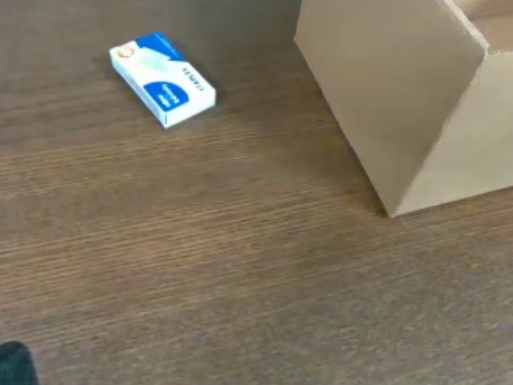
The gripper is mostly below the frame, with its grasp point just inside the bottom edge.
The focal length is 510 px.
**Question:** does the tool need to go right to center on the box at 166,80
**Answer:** no

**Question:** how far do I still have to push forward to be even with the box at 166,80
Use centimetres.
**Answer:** 18.1

